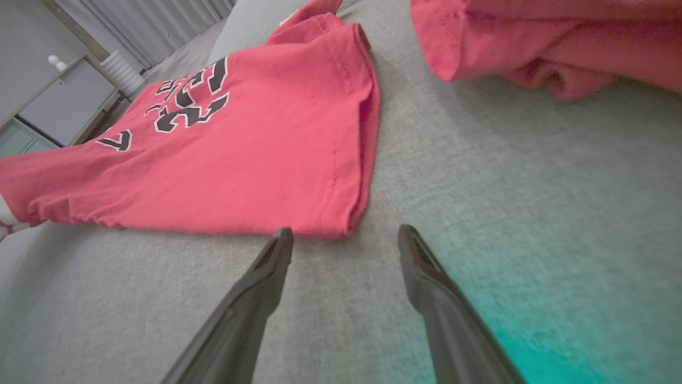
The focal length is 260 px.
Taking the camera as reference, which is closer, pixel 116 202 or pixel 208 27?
pixel 116 202

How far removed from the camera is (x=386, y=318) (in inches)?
3.39

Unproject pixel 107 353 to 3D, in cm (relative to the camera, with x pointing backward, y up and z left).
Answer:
(-12.7, -7.1, 11.8)

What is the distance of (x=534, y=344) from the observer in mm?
69

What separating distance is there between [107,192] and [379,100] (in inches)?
8.68

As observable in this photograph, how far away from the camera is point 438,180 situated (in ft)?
0.343

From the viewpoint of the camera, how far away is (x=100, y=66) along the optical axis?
87.56 inches

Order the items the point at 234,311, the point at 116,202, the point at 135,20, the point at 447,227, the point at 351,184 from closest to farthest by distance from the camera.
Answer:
the point at 234,311
the point at 447,227
the point at 351,184
the point at 116,202
the point at 135,20

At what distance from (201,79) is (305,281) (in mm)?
245

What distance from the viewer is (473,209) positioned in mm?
94

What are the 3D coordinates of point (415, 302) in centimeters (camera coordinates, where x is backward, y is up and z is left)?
(-8.2, -2.8, -2.3)

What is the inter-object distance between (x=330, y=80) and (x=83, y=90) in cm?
294.4

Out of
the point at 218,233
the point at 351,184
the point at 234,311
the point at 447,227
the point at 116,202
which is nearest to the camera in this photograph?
the point at 234,311

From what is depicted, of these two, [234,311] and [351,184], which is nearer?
[234,311]

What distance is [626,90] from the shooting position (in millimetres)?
93

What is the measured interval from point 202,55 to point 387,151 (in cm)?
279.3

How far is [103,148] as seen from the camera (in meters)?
0.230

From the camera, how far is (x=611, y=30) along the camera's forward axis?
0.244 ft

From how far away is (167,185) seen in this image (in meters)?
0.182

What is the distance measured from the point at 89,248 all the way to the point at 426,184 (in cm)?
24.5

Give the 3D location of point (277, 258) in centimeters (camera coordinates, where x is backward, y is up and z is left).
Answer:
(-9.0, -1.6, 2.2)

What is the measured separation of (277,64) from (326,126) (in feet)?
0.253

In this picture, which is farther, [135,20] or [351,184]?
[135,20]
